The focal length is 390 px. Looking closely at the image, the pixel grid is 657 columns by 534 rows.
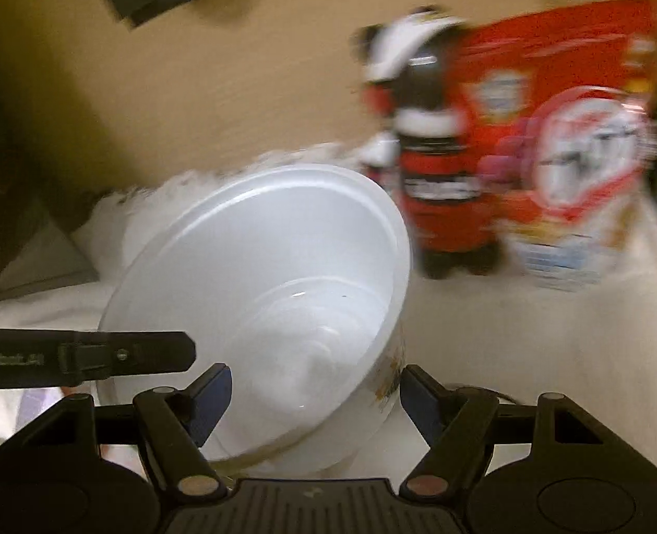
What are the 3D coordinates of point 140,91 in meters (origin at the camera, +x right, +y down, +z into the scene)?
(-0.203, -0.194, 0.361)

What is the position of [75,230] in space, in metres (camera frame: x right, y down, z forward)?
(-0.340, -0.053, 0.447)

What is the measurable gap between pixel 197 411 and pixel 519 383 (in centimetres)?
26.9

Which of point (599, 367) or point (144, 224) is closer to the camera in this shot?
point (599, 367)

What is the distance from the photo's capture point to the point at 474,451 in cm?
6.5

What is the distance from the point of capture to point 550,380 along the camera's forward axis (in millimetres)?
271

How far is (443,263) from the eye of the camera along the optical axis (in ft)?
1.168

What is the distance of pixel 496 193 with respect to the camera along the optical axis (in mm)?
254

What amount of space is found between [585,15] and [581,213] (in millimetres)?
146

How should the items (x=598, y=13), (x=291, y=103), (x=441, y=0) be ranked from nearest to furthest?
1. (x=598, y=13)
2. (x=441, y=0)
3. (x=291, y=103)

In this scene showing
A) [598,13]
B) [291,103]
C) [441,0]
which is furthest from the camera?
[291,103]

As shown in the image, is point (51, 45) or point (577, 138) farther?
point (51, 45)

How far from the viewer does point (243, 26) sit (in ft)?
1.030

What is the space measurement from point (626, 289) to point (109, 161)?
586 millimetres

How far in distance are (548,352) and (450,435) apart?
0.271 meters

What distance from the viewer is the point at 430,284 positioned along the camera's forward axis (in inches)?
14.47

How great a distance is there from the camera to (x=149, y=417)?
7.6 centimetres

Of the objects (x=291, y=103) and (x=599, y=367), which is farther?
(x=291, y=103)

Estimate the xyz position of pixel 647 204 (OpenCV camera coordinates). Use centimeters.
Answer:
(32.6, -6.8, 29.8)

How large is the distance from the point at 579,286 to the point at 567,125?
138 mm

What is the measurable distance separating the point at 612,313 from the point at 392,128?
0.250m

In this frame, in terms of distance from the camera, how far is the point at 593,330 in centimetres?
28.0

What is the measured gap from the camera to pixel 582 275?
0.274m
